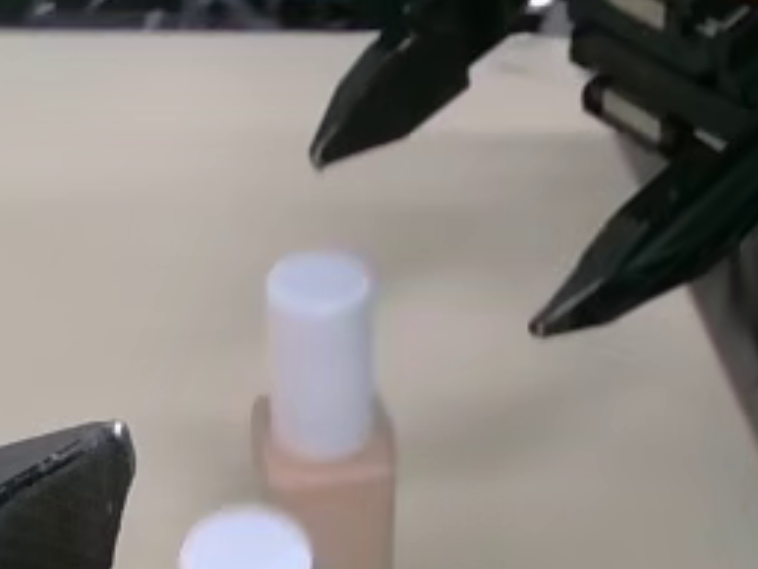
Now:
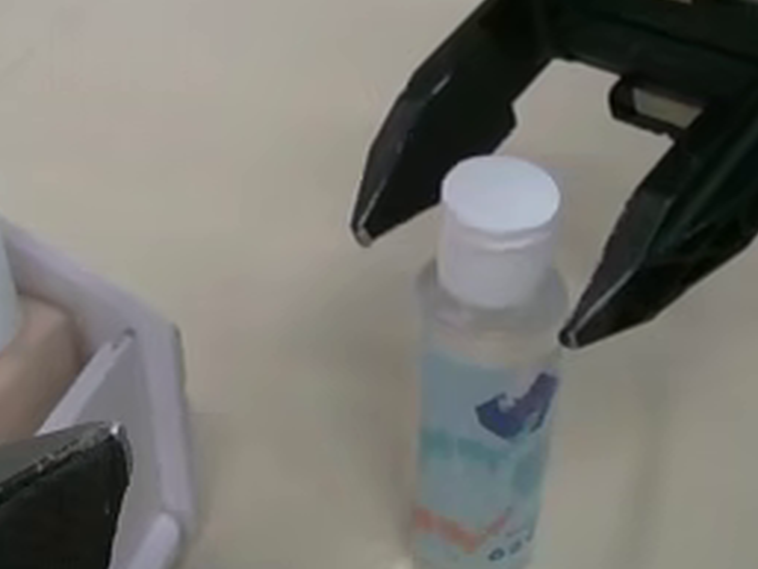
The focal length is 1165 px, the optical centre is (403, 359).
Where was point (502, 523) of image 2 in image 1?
out of view
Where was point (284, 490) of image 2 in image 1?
out of view
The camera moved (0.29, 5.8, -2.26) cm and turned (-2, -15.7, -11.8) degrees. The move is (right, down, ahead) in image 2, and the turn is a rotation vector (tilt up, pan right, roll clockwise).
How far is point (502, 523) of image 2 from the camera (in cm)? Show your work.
Match in image 1: out of view, so can't triangulate
Estimated depth ≈ 26.2 cm
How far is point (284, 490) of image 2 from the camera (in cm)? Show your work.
Match in image 1: out of view, so can't triangulate
Estimated depth ≈ 30.3 cm
